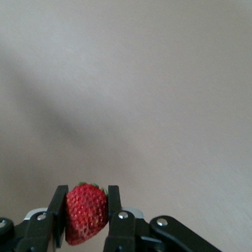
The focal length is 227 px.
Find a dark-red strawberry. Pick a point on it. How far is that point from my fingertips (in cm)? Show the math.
Where the fingertips would meet: at (87, 198), depth ≈ 16.4 cm
Dark-red strawberry: at (86, 211), depth ≈ 13.5 cm
Forward = object depth - fingertip depth = 13.5 - 16.4 = -2.9 cm
Right of the fingertips ≈ 0.1 cm
Down from the fingertips ≈ -0.2 cm
Straight-line distance = √(forward² + right² + down²) = √((-2.9)² + 0.1² + (-0.2)²) = 2.9 cm
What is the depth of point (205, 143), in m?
0.285
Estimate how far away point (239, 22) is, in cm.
30.5
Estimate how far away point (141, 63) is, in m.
0.326
